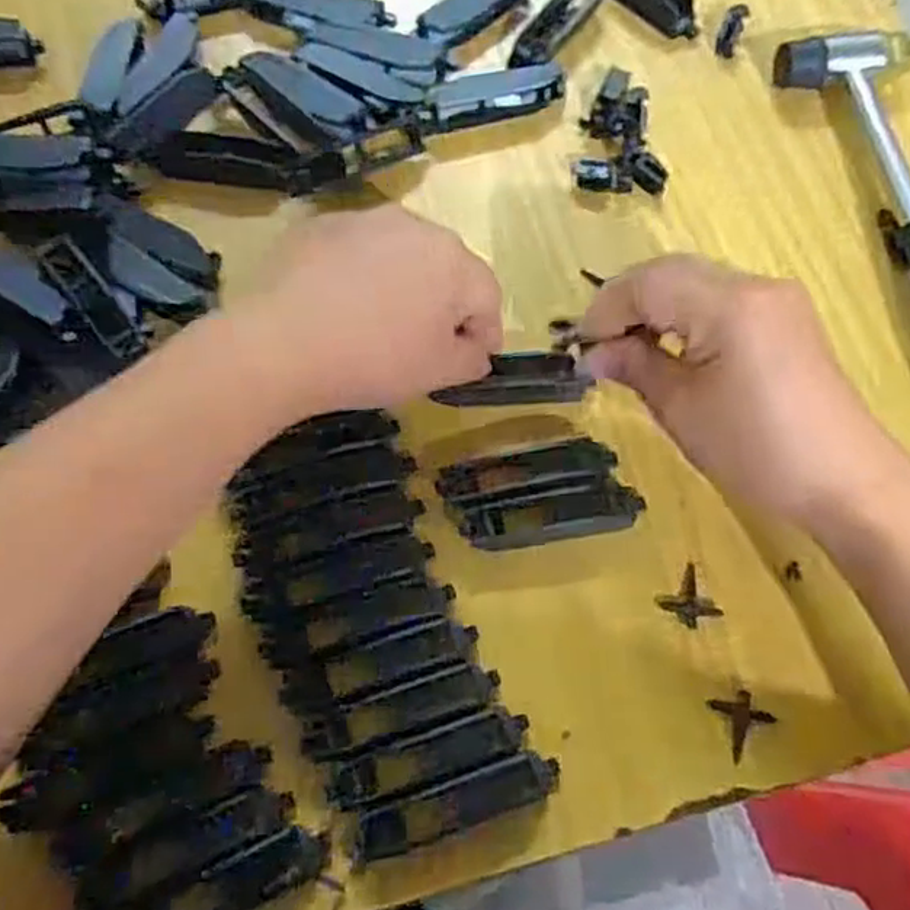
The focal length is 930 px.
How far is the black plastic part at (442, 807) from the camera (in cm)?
33.8
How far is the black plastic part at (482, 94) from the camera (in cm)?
45.9
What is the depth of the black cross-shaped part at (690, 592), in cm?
36.6
